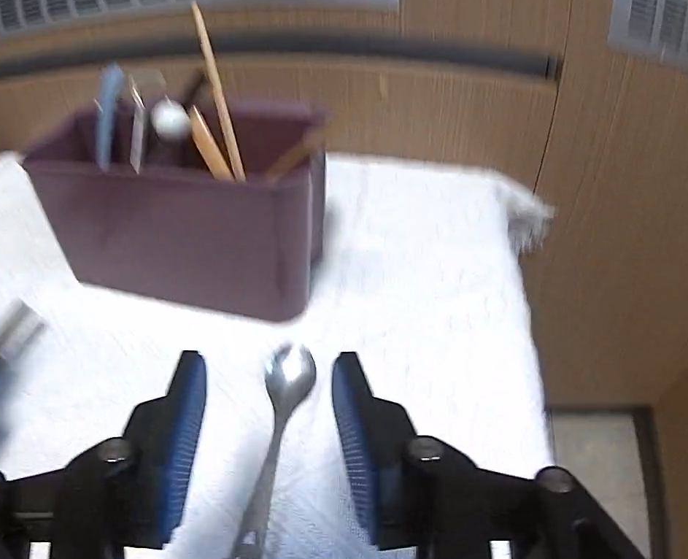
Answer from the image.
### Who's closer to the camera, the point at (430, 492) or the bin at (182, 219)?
The point at (430, 492) is nearer the lens.

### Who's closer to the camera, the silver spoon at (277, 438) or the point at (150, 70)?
The silver spoon at (277, 438) is nearer the lens.

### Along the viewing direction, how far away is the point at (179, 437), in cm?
8.2 centimeters or so.

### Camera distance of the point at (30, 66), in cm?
I'd say 37.1 centimeters.

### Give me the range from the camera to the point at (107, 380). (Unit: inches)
Maybe 9.1 inches.

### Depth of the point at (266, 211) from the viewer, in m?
That's 0.214 meters.

